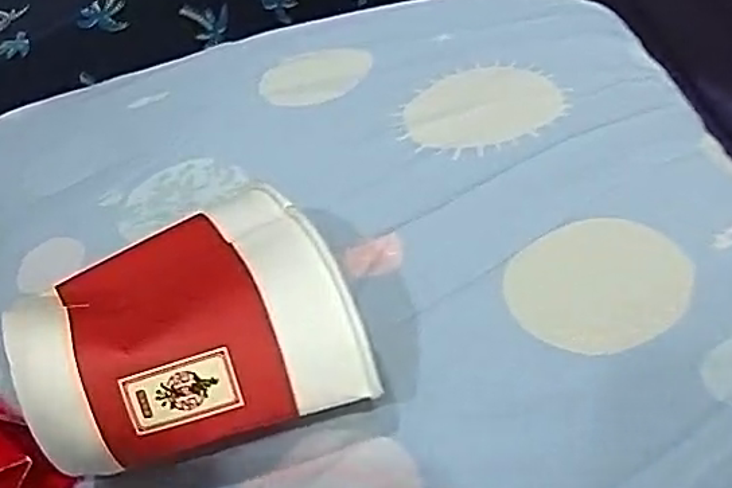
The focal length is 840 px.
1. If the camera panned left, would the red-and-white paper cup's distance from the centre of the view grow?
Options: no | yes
no
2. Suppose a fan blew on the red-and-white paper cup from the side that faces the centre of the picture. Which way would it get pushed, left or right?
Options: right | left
left
